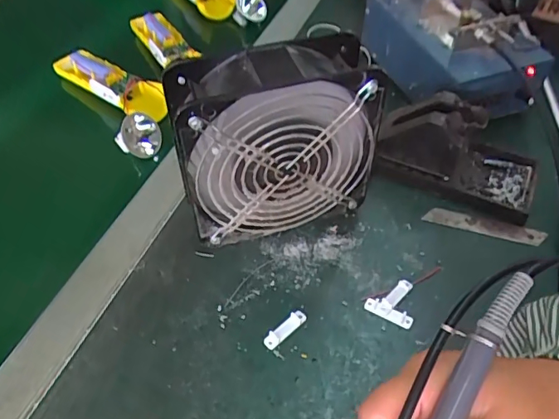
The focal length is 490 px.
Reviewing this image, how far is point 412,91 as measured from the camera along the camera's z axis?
548 mm

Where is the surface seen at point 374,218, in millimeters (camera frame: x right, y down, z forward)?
(85, 8, 440)

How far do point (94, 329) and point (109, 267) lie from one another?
5.8 centimetres

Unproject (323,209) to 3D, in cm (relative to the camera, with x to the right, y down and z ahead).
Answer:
(3.8, 0.0, 42.4)

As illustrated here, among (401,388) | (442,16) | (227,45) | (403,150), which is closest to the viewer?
(401,388)

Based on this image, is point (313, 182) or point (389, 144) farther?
point (389, 144)

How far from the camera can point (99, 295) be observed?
1.270 ft

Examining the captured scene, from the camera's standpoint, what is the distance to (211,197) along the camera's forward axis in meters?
0.369

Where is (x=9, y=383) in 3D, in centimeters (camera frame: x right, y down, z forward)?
(-18.6, 12.1, 34.0)

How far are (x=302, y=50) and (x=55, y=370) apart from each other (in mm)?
287

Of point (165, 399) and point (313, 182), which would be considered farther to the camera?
point (313, 182)

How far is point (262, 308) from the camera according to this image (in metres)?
0.379

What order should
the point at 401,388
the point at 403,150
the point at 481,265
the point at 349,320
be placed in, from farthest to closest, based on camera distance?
the point at 403,150, the point at 481,265, the point at 349,320, the point at 401,388

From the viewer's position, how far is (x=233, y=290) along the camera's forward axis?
39.1 cm

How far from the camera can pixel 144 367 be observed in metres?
0.348

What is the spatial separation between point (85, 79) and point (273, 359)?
38.8 centimetres

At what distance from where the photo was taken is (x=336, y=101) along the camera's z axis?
0.335 metres

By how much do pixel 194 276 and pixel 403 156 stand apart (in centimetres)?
22.1

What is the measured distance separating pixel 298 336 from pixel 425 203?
0.178 meters

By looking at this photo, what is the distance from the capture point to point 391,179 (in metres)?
0.466

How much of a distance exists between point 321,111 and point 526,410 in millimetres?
212

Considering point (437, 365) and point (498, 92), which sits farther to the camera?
point (498, 92)

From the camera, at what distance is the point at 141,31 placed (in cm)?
63.0
